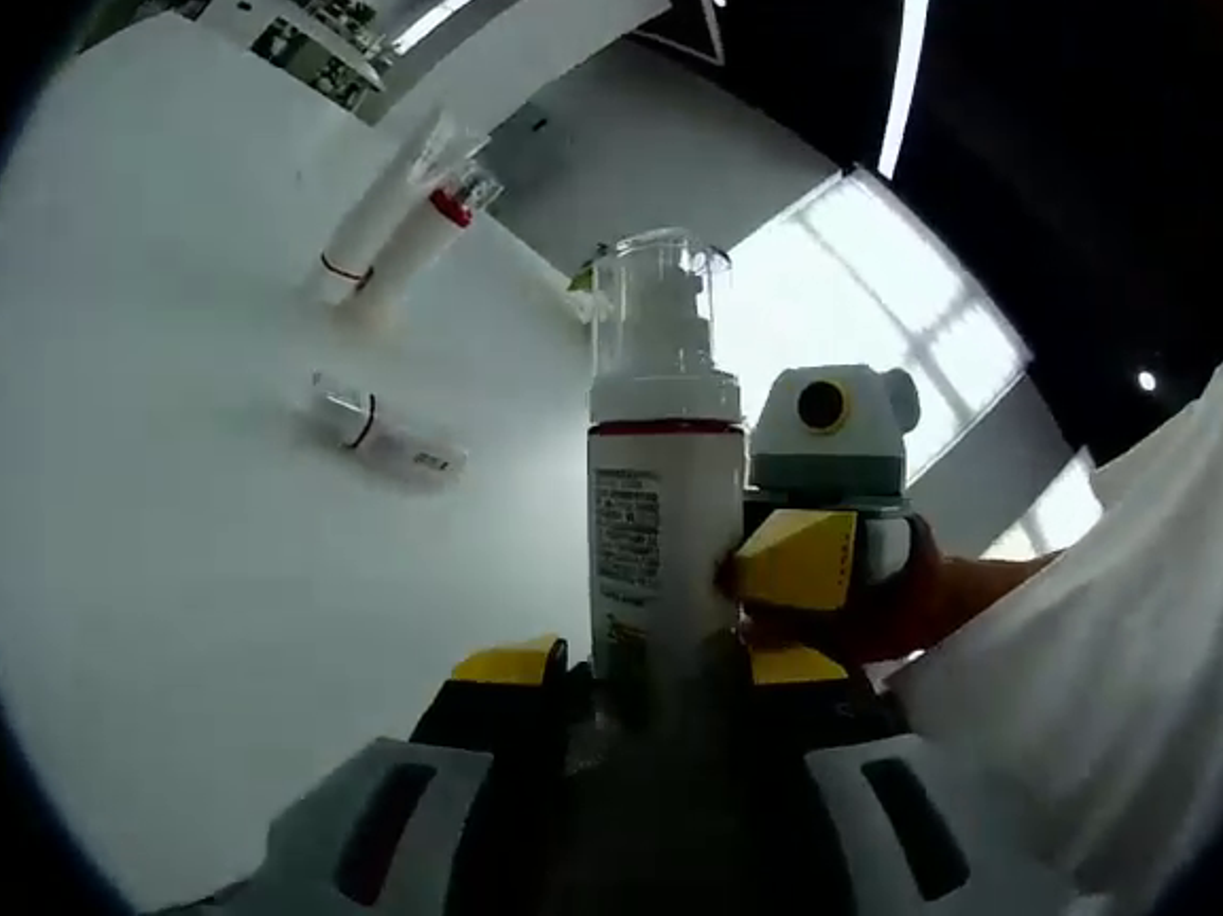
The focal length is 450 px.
1. closest to cam between the white bottle seen at (666,437) and the small bottle seen at (346,412)? Use a full sentence.
Checking the white bottle seen at (666,437) against the small bottle seen at (346,412), the one with less depth is the white bottle.
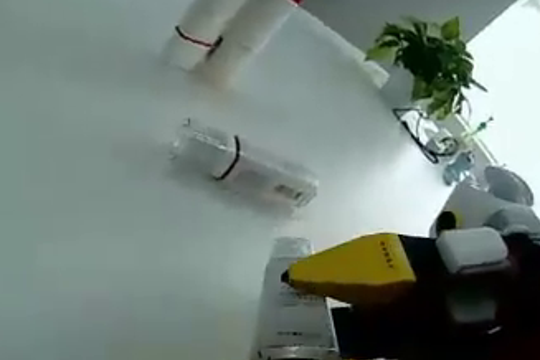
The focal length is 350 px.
2. closest to cam between the potted plant seen at (430,52) and the small bottle seen at (213,152)? Use a full sentence.
Checking the potted plant seen at (430,52) against the small bottle seen at (213,152), the one with less depth is the small bottle.
